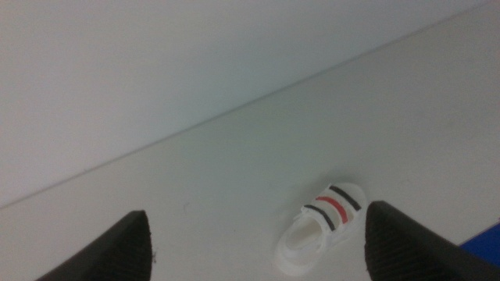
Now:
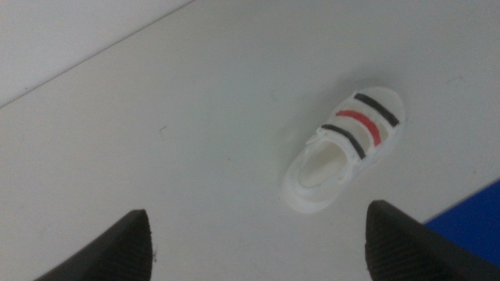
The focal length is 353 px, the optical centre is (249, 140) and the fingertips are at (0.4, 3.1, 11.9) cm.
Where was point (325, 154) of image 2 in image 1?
[307, 229]
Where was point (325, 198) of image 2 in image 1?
[307, 262]
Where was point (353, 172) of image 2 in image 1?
[327, 242]
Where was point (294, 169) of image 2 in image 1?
[284, 239]
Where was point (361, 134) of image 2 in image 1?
[332, 213]
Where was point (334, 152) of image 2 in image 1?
[314, 227]
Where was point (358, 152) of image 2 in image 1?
[330, 225]
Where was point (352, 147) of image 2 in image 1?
[325, 221]
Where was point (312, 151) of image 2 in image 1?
[298, 225]
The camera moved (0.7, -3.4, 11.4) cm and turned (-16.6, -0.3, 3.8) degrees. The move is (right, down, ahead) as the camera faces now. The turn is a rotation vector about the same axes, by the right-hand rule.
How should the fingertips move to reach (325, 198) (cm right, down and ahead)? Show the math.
Same point in image 1: (307, 262)
Lens distortion: small
With the camera's turn undone = (307, 262) rotated by (16.6, 0.3, -3.8) degrees = (310, 151)
Shift in y = 151 - 198 = -47 px
Pixels from centre = 151 - 140 = 11 px
Depth = (focal length · move down - pixels from centre · move ahead) / shift = (353 · (-3.4) - 11 · 11.4) / (-47) = (-1200.2 - 125.4) / (-47) = -1325.6 / (-47) = 28.2 cm
Right of the camera = (x - centre x) · depth / focal length = (325 - 249) · 28.2 / 353 = 6.1 cm
Down from the camera = (y - centre y) · depth / focal length = (198 - 140) · 28.2 / 353 = 4.6 cm
Offset = (right, down, depth) - fingertips = (6.1, 4.6, 28.2) - (0.4, 3.1, 11.9) = (5.7, 1.5, 16.3) cm
Between the fingers? no
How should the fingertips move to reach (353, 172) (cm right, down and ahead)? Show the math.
Same point in image 1: (327, 242)
Lens distortion: small
With the camera's turn undone = (327, 242) rotated by (16.6, 0.3, -3.8) degrees = (329, 132)
Shift in y = 132 - 172 = -40 px
Pixels from centre = 132 - 140 = -8 px
Depth = (focal length · move down - pixels from centre · move ahead) / shift = (353 · (-3.4) - (-8) · 11.4) / (-40) = (-1200.2 - (-91.2)) / (-40) = -1109 / (-40) = 27.7 cm
Right of the camera = (x - centre x) · depth / focal length = (353 - 249) · 27.7 / 353 = 8.2 cm
Down from the camera = (y - centre y) · depth / focal length = (172 - 140) · 27.7 / 353 = 2.5 cm
Offset = (right, down, depth) - fingertips = (8.2, 2.5, 27.7) - (0.4, 3.1, 11.9) = (7.8, -0.6, 15.8) cm
Between the fingers? no
